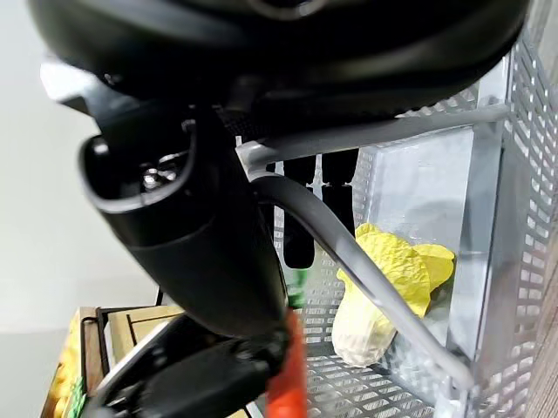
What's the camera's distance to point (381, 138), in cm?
Maybe 9.9 centimeters.
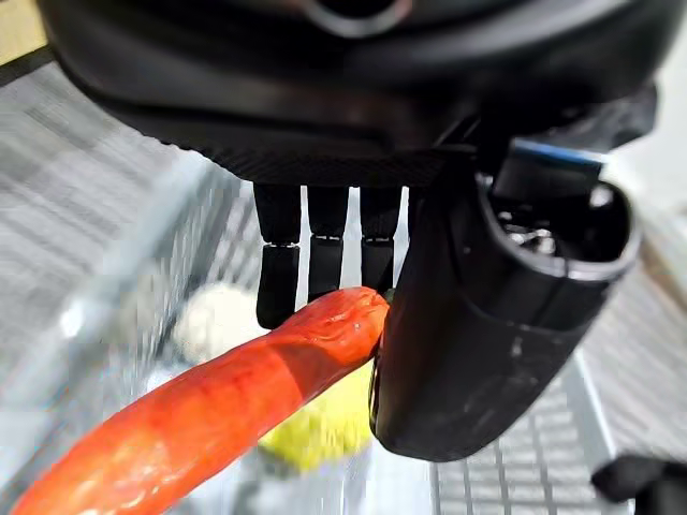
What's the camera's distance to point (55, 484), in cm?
Maybe 7.3 centimeters.
